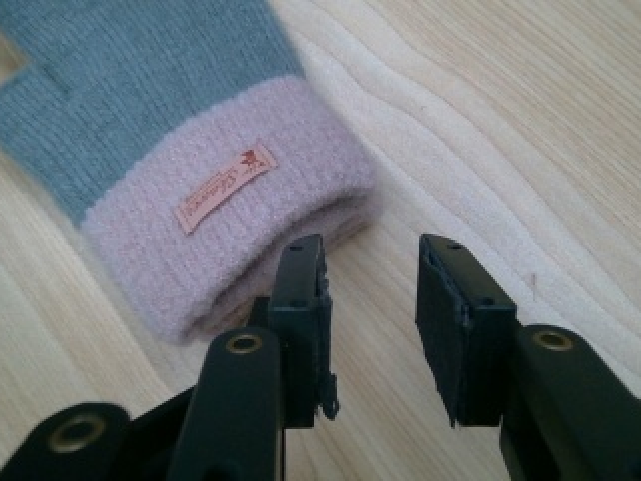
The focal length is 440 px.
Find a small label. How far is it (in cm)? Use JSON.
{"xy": [225, 187], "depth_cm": 12.7}
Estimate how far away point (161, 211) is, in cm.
12.9
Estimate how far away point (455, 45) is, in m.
0.175
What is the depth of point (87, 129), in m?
0.154
